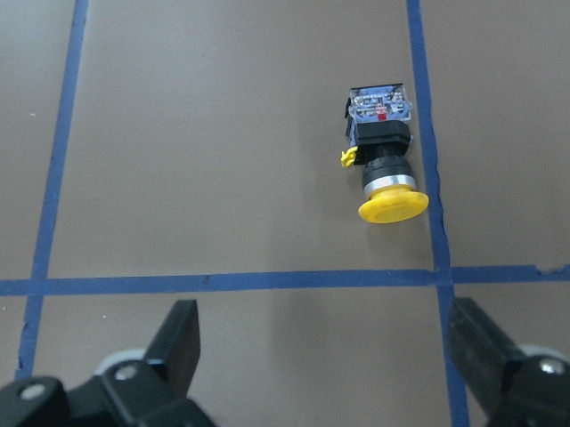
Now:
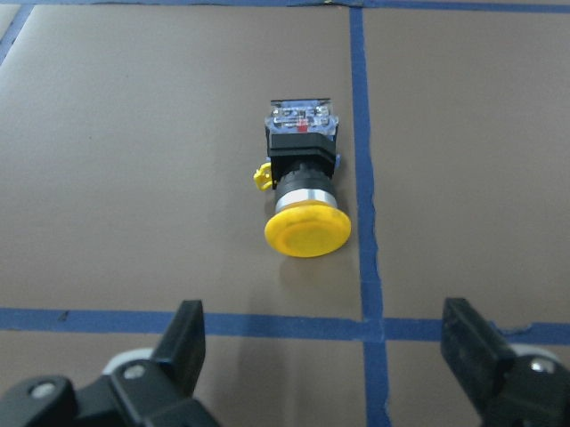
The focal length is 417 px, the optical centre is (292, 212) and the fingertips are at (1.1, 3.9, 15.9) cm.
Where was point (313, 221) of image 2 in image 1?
[402, 204]
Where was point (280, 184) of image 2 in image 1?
[367, 169]
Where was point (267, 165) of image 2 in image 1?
[353, 149]
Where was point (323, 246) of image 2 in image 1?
[403, 216]
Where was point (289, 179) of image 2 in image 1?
[376, 165]
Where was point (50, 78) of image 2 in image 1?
[132, 62]
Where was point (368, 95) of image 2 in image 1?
[427, 63]
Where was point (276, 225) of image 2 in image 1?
[371, 207]
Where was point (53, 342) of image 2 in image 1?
[203, 299]
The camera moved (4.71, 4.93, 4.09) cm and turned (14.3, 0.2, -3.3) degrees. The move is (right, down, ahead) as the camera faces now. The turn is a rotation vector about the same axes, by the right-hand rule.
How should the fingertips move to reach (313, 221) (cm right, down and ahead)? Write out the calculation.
Same point in image 1: (402, 204)
Lens distortion: small
With the camera's turn undone = (402, 204) rotated by (-14.3, -0.2, 3.3) degrees = (401, 316)
Shift in y = 316 - 221 = 95 px
Pixels from centre = 316 - 212 = 104 px
Depth = (focal length * move down - pixels from centre * move ahead) / shift = (417 * 4.93 - 104 * 4.09) / 95 = (2055.81 - 425.36) / 95 = 1630.45 / 95 = 17.2 cm
Right of the camera = (x - centre x) * depth / focal length = (313 - 292) * 17.2 / 417 = 0.9 cm
Down from the camera = (y - centre y) * depth / focal length = (221 - 212) * 17.2 / 417 = 0.4 cm
Offset = (right, down, depth) - fingertips = (0.9, 0.4, 17.2) - (1.1, 3.9, 15.9) = (-0.2, -3.5, 1.3) cm
Between the fingers? no
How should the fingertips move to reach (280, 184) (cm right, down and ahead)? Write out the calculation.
Same point in image 1: (367, 169)
Lens distortion: small
With the camera's turn undone = (367, 169) rotated by (-14.3, -0.2, 3.3) degrees = (365, 278)
Shift in y = 278 - 184 = 94 px
Pixels from centre = 278 - 212 = 66 px
Depth = (focal length * move down - pixels from centre * move ahead) / shift = (417 * 4.93 - 66 * 4.09) / 94 = (2055.81 - 269.94) / 94 = 1785.87 / 94 = 19.0 cm
Right of the camera = (x - centre x) * depth / focal length = (280 - 292) * 19.0 / 417 = -0.5 cm
Down from the camera = (y - centre y) * depth / focal length = (184 - 212) * 19.0 / 417 = -1.3 cm
Offset = (right, down, depth) - fingertips = (-0.5, -1.3, 19.0) - (1.1, 3.9, 15.9) = (-1.6, -5.2, 3.1) cm
Between the fingers? no
